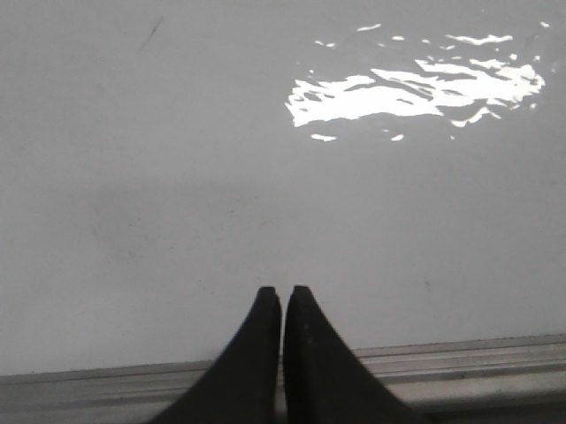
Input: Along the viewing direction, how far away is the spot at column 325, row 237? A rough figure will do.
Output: The camera is 0.16 meters from the spot at column 325, row 237.
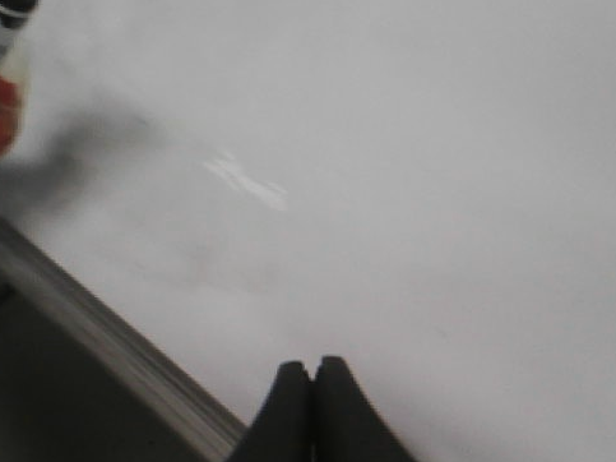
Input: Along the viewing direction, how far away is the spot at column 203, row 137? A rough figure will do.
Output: The camera is 0.26 meters from the spot at column 203, row 137.
